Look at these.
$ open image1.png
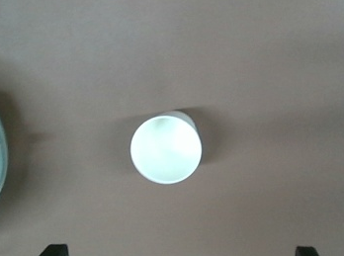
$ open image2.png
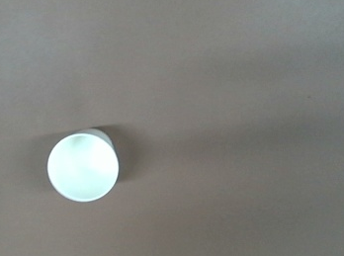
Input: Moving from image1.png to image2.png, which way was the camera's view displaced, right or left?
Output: Right.
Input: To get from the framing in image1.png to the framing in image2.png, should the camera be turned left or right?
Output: Right.
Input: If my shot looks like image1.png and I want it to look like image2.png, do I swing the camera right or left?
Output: Right.
